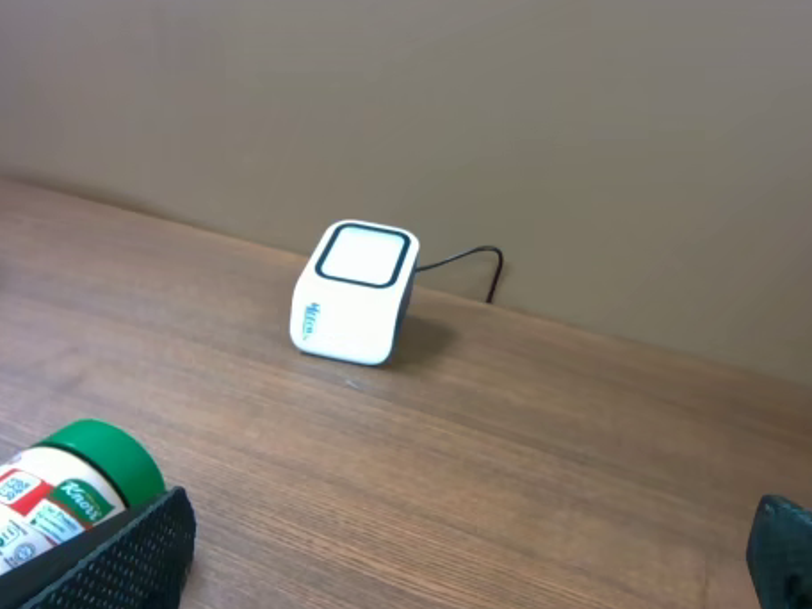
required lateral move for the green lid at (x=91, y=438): left
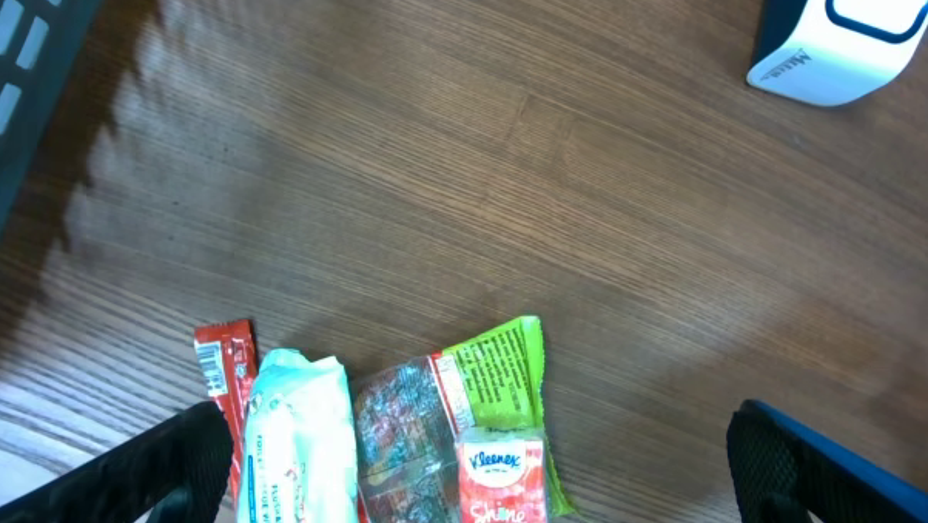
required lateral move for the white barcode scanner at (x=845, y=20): right
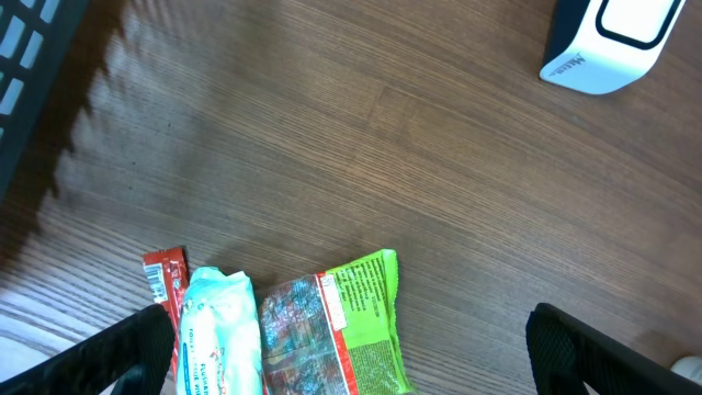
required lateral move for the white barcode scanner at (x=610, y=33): right
